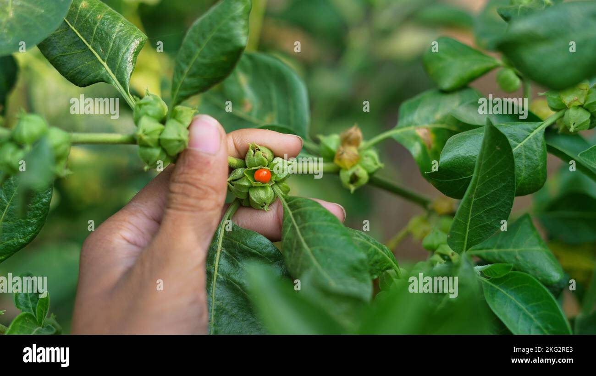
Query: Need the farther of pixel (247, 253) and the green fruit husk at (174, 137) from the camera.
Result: pixel (247, 253)
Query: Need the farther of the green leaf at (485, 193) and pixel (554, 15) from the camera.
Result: green leaf at (485, 193)
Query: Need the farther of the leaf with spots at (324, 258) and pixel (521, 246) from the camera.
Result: pixel (521, 246)
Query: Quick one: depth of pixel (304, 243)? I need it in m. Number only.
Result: 0.295
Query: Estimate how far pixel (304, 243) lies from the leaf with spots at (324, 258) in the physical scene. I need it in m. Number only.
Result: 0.014
